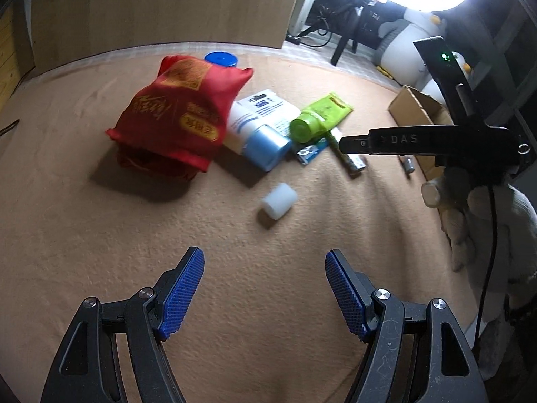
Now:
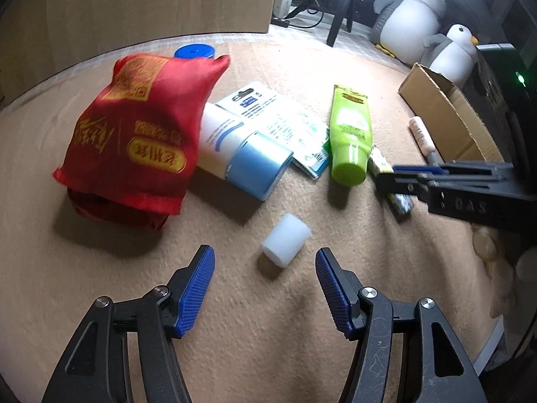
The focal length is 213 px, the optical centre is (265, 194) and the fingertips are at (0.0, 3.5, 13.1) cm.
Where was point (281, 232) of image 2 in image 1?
[277, 196]
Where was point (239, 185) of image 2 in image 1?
[250, 159]
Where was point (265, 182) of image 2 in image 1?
[269, 159]
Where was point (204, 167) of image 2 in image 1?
[225, 143]
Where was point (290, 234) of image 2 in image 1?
[283, 198]
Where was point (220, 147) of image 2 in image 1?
[240, 130]
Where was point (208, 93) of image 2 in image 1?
[236, 93]
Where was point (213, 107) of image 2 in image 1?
[236, 104]
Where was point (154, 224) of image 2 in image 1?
[187, 176]
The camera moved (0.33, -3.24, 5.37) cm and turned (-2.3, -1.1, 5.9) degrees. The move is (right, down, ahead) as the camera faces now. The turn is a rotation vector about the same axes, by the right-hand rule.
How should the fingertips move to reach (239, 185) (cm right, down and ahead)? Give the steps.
Same point in image 1: (250, 159)
Lens distortion: small
Corrected for the turn = (250, 159) rotated by (2.3, 1.1, -5.9) degrees = (250, 152)
Disparity in y = 152 - 185 = -33 px
Pixels from centre = 152 - 194 = -42 px
Depth = (focal length * move down - pixels from centre * move ahead) / disparity = (213 * (-3.24) - (-42) * 5.37) / (-33) = (-690.12 - (-225.54)) / (-33) = -464.58 / (-33) = 14.1 cm
Right of the camera = (x - centre x) * depth / focal length = (239 - 265) * 14.1 / 213 = -1.7 cm
Down from the camera = (y - centre y) * depth / focal length = (185 - 194) * 14.1 / 213 = -0.6 cm
From the fingertips = (right, down, depth) - fingertips = (-1.7, -0.6, 14.1) - (0.0, 3.5, 13.1) = (-1.7, -4.1, 1.0) cm
Would the fingertips close on that exact spot? no
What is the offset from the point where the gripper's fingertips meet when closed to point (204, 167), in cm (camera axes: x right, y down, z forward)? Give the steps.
Same point in image 1: (225, 143)
Lens distortion: small
Corrected for the turn = (225, 143) rotated by (2.3, 1.1, -5.9) degrees = (223, 138)
Disparity in y = 138 - 167 = -29 px
Pixels from centre = 138 - 194 = -56 px
Depth = (focal length * move down - pixels from centre * move ahead) / disparity = (213 * (-3.24) - (-56) * 5.37) / (-29) = (-690.12 - (-300.72)) / (-29) = -389.4 / (-29) = 13.4 cm
Right of the camera ≈ -4.0 cm
Down from the camera ≈ -1.7 cm
From the fingertips = (right, down, depth) - fingertips = (-4.0, -1.7, 13.4) - (0.0, 3.5, 13.1) = (-4.0, -5.2, 0.3) cm
Would the fingertips close on that exact spot? no
